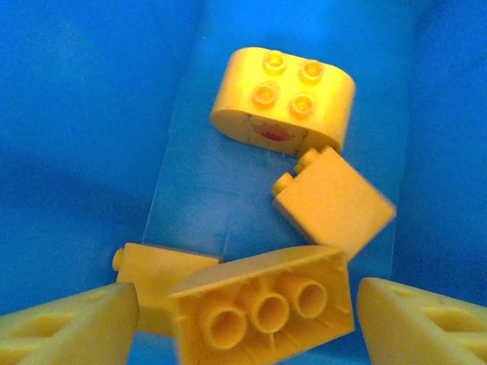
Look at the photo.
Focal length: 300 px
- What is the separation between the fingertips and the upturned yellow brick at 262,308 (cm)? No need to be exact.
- My estimate: 1 centimeter.
